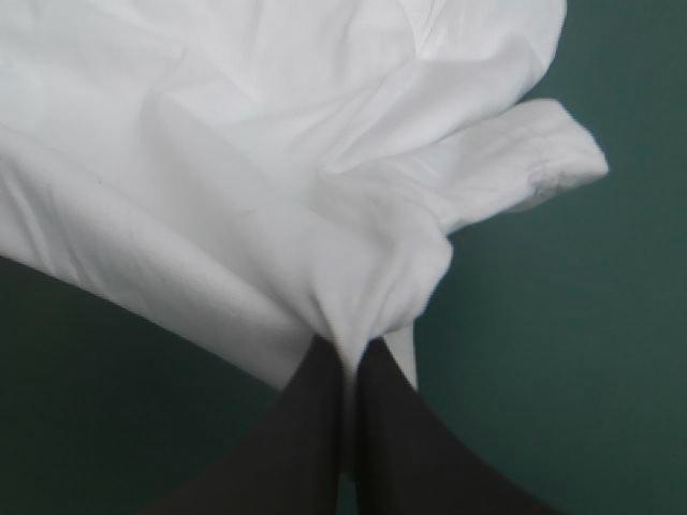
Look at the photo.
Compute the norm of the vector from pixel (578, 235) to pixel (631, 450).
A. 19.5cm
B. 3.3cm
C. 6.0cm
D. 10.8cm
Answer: D
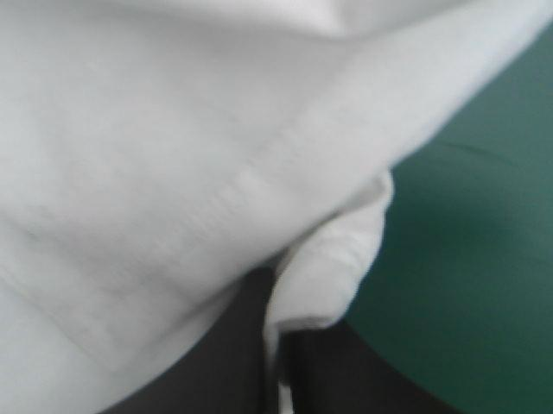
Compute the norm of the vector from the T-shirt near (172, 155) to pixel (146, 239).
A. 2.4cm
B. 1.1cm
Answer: A
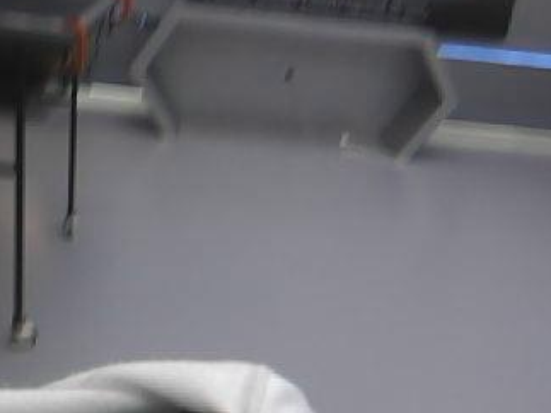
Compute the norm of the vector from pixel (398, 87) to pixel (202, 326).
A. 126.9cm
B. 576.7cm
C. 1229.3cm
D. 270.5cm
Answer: D
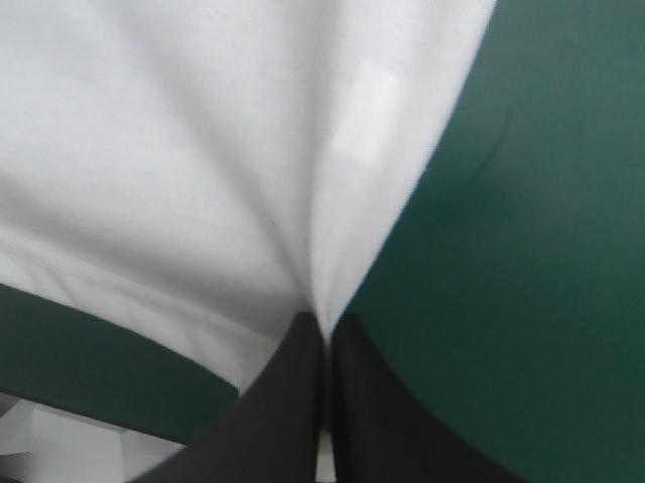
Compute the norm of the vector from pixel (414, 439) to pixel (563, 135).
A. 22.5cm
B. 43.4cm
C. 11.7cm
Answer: C
